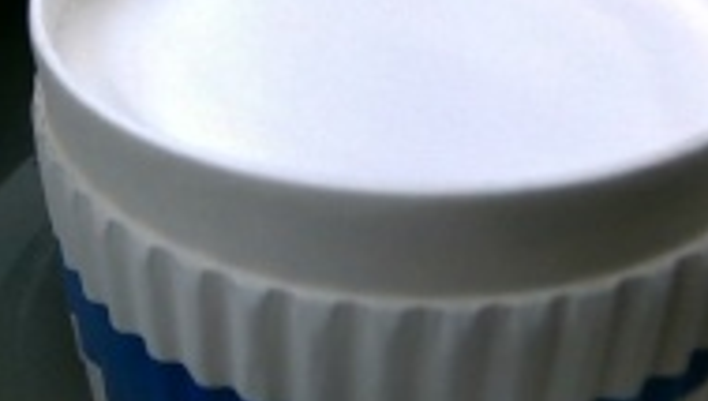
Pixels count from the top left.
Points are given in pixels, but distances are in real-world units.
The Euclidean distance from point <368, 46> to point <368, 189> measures 2 cm.
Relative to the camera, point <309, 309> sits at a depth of 5 cm.
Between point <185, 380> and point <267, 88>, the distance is 2 cm.
